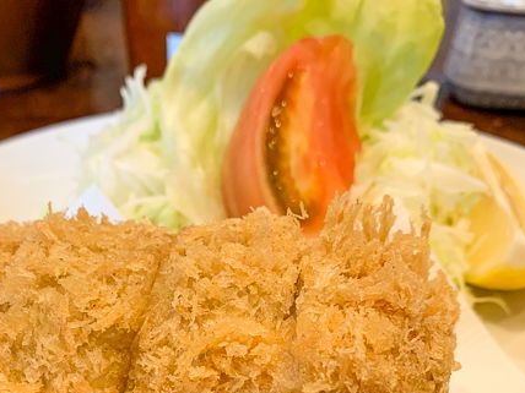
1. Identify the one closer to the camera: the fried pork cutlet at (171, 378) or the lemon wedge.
That's the fried pork cutlet.
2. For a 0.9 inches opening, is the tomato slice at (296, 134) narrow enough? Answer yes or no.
No.
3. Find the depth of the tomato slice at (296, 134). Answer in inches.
The depth is 12 inches.
